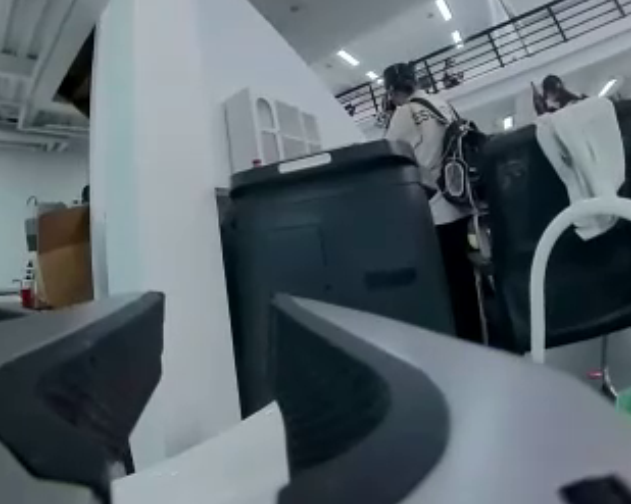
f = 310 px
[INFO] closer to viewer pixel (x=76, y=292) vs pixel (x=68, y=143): Pixel (x=76, y=292).
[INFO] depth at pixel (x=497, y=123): 510 centimeters.
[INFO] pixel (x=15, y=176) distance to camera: 249 centimeters.
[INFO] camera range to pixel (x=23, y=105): 191 centimeters.
